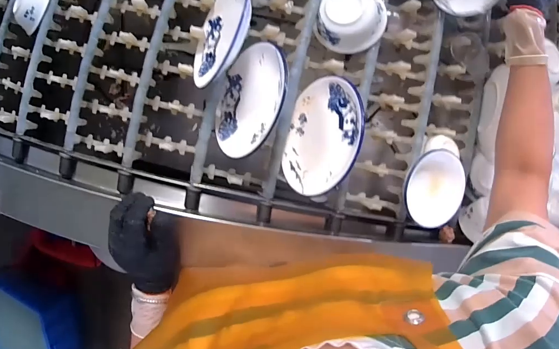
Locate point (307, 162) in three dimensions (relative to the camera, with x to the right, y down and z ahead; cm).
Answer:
(3.7, -1.5, 45.2)

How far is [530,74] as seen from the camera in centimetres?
31.2

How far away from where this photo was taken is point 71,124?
42.5 cm

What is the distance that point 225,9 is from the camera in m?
0.432

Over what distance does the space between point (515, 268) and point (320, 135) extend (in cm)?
29.4

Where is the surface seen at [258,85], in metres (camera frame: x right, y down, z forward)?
(-0.029, -0.113, 0.425)

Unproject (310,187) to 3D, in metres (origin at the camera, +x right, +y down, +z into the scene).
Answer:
(0.039, 0.016, 0.428)

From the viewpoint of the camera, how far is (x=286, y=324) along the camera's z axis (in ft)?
0.761

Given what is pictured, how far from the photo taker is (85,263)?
1074mm

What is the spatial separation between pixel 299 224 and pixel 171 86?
0.558 m

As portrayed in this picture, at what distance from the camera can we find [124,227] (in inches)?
14.26

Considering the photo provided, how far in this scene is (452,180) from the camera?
1.484 ft

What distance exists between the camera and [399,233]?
1.602 ft

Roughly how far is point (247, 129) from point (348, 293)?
9.69 inches

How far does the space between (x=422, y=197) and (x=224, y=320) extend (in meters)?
0.323

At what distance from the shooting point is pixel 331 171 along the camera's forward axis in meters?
0.410
